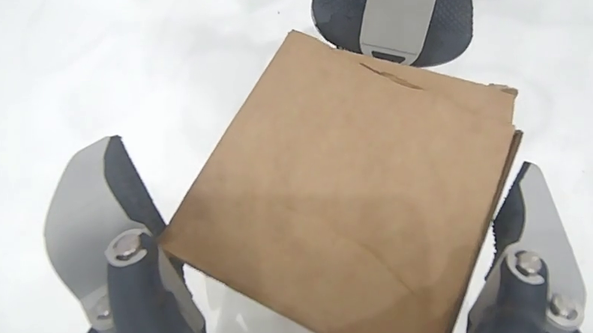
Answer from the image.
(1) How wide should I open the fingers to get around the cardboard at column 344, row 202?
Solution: Looks like 3.1 inches.
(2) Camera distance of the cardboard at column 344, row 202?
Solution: About 3.8 inches from the camera.
